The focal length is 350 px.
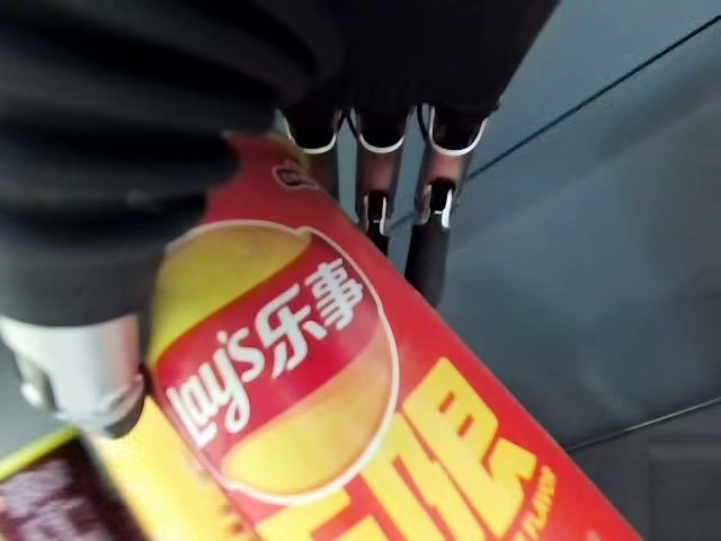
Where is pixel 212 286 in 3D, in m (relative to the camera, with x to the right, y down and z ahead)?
(-0.028, 0.000, 0.075)

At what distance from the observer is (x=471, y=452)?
72 millimetres

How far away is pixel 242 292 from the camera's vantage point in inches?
2.92

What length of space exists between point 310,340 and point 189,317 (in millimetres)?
26

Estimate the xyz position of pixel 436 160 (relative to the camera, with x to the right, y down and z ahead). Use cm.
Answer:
(3.0, -4.1, 11.6)

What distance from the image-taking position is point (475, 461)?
71mm

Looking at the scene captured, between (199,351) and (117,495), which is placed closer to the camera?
(199,351)

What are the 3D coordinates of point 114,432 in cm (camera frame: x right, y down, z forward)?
(-5.0, 3.1, 7.7)

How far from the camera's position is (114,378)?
0.070m

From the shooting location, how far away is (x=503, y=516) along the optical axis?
0.069 meters

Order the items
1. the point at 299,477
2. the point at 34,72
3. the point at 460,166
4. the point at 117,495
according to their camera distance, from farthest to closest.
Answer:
the point at 117,495 → the point at 460,166 → the point at 299,477 → the point at 34,72

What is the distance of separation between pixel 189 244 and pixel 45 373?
35 millimetres

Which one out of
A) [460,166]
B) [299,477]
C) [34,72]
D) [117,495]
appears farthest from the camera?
[117,495]

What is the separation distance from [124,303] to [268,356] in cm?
2.7

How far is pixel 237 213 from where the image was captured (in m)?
0.079

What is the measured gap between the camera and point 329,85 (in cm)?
7.1

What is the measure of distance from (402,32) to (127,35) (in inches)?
1.65

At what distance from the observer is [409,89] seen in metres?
0.072

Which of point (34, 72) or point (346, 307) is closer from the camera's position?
point (34, 72)

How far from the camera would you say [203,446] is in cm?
7.3

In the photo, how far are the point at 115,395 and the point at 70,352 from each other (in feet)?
0.046

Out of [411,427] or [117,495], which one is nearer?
[411,427]
